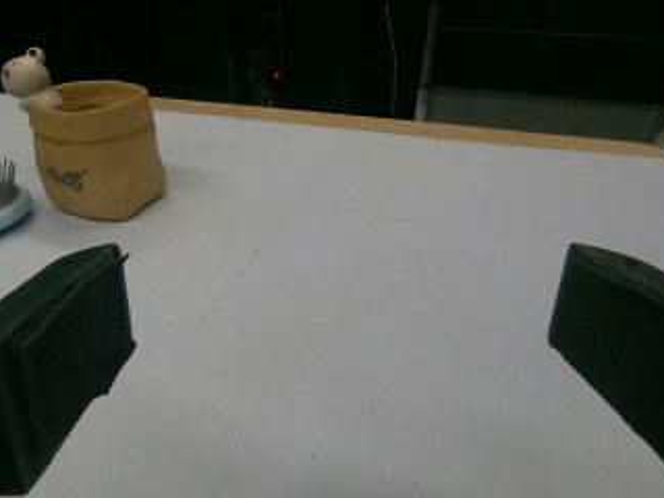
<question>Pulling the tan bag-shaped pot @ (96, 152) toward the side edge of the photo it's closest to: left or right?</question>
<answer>left</answer>
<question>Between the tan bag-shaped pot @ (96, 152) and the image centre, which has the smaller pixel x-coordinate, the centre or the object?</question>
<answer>the object</answer>
